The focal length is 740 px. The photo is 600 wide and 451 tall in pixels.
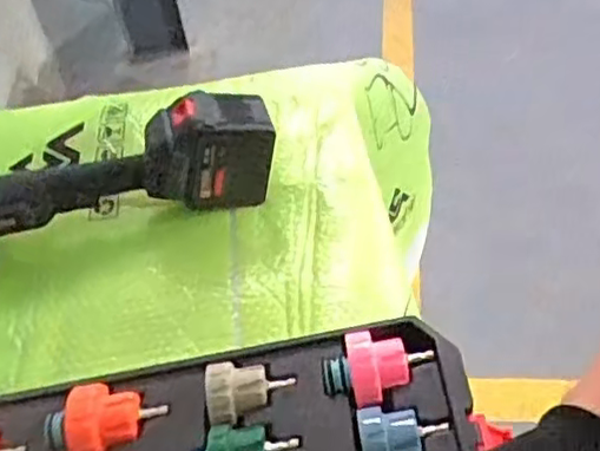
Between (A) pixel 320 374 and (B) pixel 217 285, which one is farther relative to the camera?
(B) pixel 217 285

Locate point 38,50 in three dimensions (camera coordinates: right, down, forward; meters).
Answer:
(-0.731, -0.499, 2.227)

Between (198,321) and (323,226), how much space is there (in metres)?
0.170

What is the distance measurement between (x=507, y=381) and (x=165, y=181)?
1060mm

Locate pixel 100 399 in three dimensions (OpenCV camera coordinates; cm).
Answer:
(-15.2, 13.4, 62.0)

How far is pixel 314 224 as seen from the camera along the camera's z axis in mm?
822

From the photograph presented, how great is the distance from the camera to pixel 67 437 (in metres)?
0.602

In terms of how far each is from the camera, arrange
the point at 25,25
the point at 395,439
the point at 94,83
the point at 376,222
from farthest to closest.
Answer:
the point at 94,83, the point at 25,25, the point at 376,222, the point at 395,439

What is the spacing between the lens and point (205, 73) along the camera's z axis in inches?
101.17

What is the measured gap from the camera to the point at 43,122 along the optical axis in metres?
0.992

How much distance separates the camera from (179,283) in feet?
2.521

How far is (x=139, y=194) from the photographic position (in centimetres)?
83.8

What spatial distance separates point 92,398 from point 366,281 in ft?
0.916

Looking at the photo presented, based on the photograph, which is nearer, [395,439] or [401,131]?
[395,439]

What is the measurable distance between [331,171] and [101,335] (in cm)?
30.3

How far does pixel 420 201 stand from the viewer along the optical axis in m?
1.406

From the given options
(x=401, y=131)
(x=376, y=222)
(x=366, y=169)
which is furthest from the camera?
(x=401, y=131)

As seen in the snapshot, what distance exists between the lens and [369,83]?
115.1 centimetres

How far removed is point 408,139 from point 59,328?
27.09 inches

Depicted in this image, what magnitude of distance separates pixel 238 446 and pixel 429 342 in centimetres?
17.1

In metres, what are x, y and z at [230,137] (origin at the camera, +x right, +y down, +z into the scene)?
(-0.070, -0.091, 0.781)

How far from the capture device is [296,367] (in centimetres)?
63.0

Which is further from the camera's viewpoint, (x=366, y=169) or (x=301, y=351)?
(x=366, y=169)
